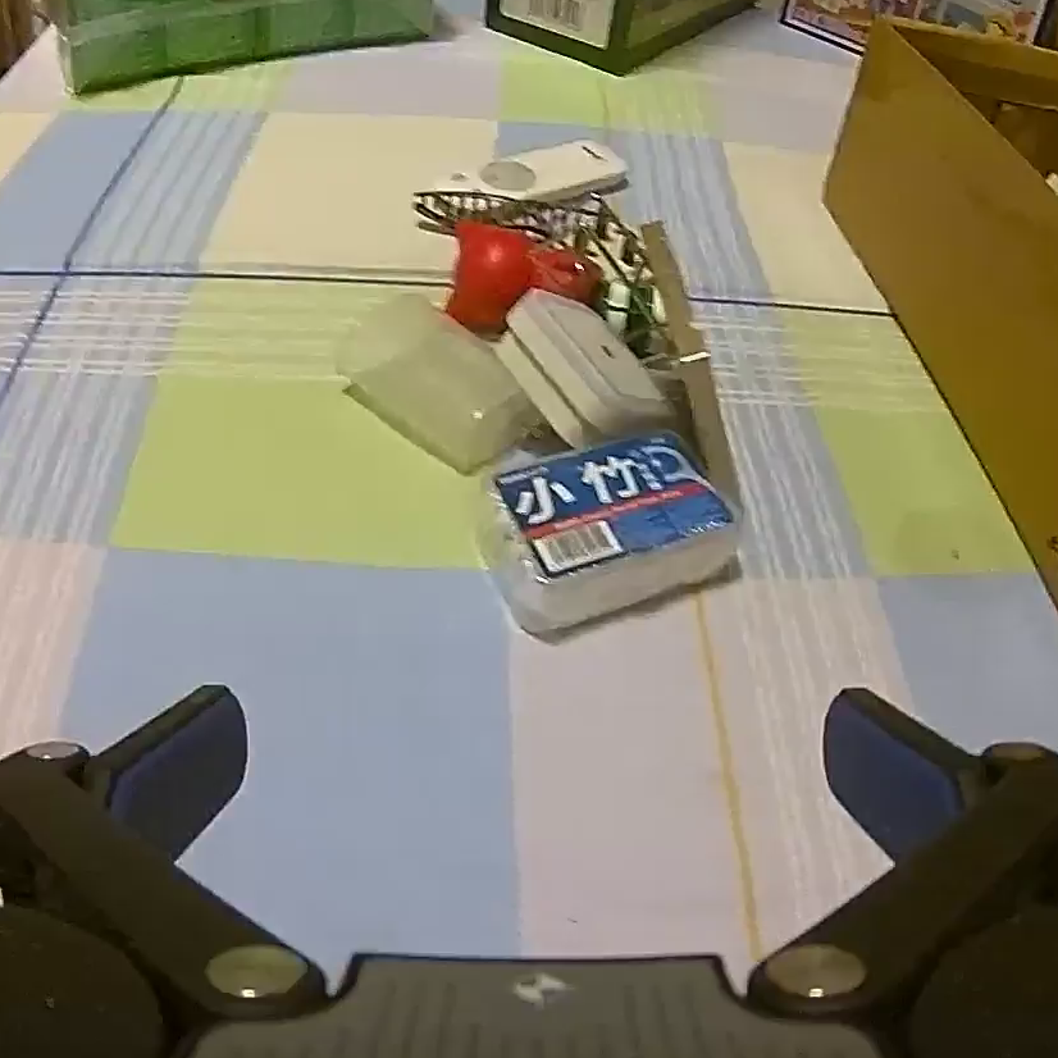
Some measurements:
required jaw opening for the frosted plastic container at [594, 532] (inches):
2.3
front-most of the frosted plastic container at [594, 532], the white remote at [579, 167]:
frosted plastic container
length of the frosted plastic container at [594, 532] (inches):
3.4
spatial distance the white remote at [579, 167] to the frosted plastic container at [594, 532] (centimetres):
27.9
